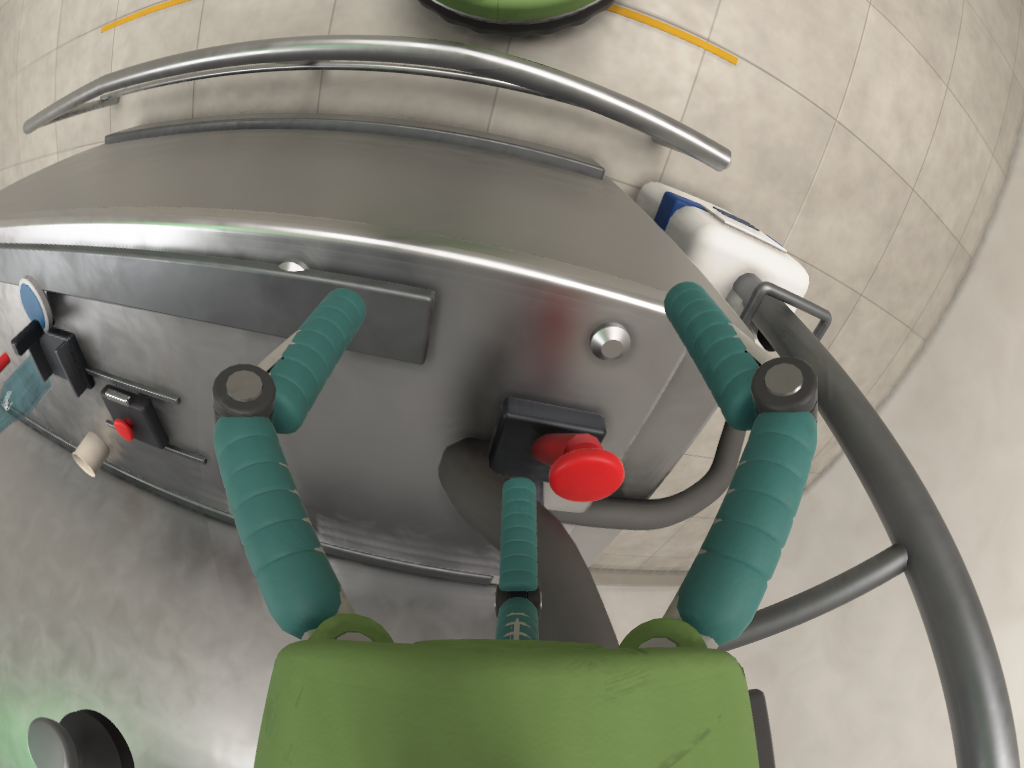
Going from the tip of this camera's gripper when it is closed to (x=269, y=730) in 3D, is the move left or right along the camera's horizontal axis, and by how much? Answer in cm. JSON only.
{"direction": "left", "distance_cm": 3.1}

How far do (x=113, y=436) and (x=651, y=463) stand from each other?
0.80 metres

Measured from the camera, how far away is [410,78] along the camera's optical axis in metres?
0.82

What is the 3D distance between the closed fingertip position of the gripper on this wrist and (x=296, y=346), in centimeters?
6.9

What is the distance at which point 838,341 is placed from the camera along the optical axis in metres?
1.29

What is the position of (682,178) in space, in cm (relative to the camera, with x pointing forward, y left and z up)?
(97.8, -48.9, 59.0)

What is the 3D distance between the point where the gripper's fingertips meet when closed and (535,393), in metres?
0.20

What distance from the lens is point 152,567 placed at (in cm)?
40.6

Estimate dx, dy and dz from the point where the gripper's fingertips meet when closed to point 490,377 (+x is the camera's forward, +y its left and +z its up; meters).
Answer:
(0.188, 0.018, 0.003)

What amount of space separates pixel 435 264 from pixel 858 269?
1628mm

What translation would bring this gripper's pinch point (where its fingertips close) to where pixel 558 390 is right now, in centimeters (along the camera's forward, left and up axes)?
(19.4, -3.6, -0.8)

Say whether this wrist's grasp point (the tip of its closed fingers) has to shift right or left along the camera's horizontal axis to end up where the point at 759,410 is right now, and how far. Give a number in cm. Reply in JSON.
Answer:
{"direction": "right", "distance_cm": 4.6}

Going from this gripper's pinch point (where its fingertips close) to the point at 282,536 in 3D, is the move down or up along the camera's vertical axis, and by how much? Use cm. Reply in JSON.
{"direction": "down", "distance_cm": 2.7}

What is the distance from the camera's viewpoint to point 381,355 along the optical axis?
289 mm

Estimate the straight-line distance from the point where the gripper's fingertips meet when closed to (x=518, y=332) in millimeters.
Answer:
164

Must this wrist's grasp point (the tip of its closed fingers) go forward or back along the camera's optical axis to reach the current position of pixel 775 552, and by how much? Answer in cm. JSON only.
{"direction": "back", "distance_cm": 8.0}

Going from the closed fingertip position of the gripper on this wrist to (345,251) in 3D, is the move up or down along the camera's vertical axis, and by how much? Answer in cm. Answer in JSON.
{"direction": "up", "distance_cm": 8.9}

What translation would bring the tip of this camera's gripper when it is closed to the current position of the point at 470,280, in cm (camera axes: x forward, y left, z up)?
(13.5, 2.9, 6.8)

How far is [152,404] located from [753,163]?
4.776ft

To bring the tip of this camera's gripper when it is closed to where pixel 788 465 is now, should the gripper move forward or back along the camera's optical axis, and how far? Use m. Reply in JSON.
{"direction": "back", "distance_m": 0.074}
